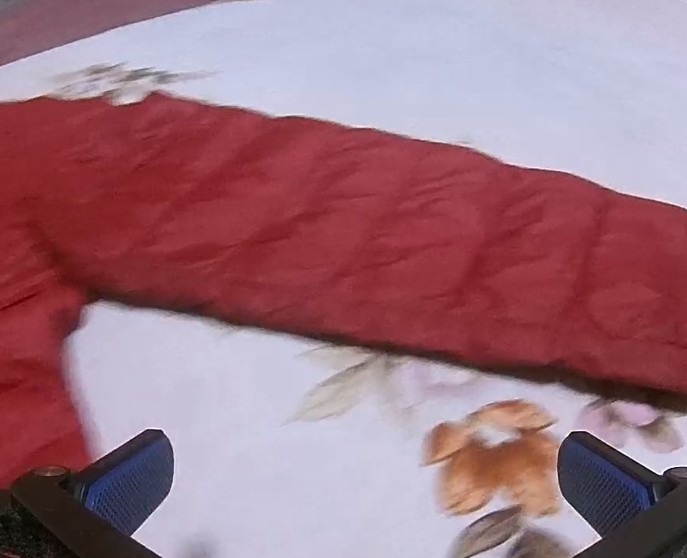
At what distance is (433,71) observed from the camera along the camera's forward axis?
1.376ft

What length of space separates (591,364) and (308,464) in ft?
0.417

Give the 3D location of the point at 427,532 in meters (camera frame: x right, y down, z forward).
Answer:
(0.031, 0.095, 0.205)

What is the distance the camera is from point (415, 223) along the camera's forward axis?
305mm

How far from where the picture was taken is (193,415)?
244mm

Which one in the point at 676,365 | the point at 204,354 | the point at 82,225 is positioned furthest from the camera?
the point at 82,225

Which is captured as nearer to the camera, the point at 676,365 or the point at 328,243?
the point at 676,365

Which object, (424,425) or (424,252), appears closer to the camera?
(424,425)

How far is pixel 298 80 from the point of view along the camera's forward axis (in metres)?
0.422

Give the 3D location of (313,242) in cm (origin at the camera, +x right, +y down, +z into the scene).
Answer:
(-1.5, -1.9, 30.2)

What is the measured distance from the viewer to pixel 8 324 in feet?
0.889

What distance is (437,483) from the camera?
0.219 metres

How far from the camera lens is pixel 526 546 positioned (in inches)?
7.80

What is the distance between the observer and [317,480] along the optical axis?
0.222 metres

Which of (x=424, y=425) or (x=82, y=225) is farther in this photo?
(x=82, y=225)

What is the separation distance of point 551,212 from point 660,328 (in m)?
0.090

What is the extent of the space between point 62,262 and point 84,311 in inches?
1.43

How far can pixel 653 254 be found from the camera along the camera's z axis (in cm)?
27.1

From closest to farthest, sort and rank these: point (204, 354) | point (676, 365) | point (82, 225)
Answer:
1. point (676, 365)
2. point (204, 354)
3. point (82, 225)

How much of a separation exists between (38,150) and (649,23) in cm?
57.9

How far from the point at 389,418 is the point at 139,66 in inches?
15.46

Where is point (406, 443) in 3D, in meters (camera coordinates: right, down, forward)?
(0.026, 0.067, 0.233)

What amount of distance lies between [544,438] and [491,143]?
19.2 centimetres
